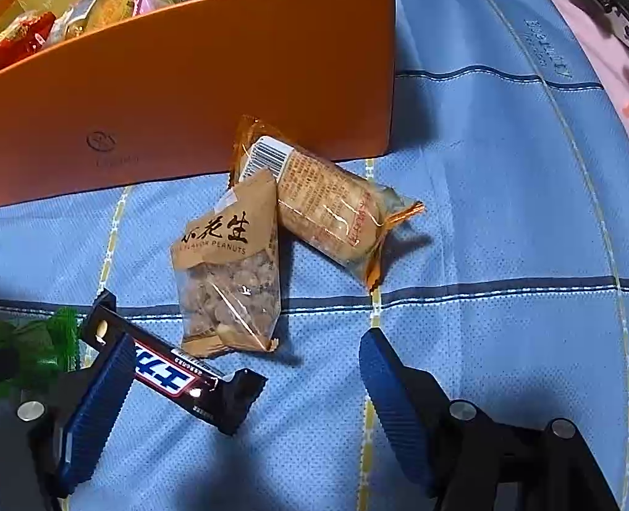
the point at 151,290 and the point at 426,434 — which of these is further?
the point at 151,290

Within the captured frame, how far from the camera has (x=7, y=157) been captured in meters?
0.181

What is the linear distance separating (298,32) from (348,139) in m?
0.075

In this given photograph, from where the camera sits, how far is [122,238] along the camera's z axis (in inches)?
8.36

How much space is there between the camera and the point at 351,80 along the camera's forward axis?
165 mm

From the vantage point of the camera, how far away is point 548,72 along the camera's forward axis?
0.804 ft

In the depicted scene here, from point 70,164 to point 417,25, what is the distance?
0.294 metres

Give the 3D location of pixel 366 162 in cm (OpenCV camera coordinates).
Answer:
(3.2, -5.4, 21.9)

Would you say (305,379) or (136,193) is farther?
(136,193)

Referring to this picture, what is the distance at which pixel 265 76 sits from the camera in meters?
0.158

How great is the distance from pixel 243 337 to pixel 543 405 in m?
0.151

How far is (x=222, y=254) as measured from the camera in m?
0.162

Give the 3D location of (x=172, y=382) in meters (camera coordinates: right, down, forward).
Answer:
(-0.065, 0.061, 0.163)

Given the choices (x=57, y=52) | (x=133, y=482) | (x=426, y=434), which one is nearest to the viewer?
(x=426, y=434)

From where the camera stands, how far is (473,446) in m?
0.070

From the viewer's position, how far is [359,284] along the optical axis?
18.9cm

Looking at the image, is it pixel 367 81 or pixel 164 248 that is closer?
pixel 367 81

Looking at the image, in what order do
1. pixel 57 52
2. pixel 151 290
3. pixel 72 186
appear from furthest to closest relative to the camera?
pixel 72 186
pixel 151 290
pixel 57 52

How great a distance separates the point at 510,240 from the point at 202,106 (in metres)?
0.177

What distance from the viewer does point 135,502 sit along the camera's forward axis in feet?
0.482

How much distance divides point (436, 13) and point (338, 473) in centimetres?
35.5

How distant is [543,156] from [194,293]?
22.6 centimetres

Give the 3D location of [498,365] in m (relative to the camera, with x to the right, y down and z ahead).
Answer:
(0.092, 0.054, 0.166)
